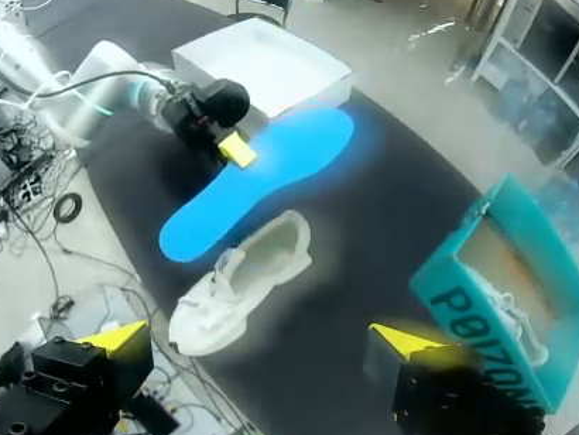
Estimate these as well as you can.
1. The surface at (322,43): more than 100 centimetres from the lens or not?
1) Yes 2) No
1)
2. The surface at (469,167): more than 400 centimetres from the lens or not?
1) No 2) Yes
1)
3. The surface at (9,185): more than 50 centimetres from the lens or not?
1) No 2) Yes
2)
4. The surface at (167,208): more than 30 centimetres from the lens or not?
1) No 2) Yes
2)
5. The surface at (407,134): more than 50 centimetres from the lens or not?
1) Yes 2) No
1)
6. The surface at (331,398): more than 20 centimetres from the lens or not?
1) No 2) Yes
2)
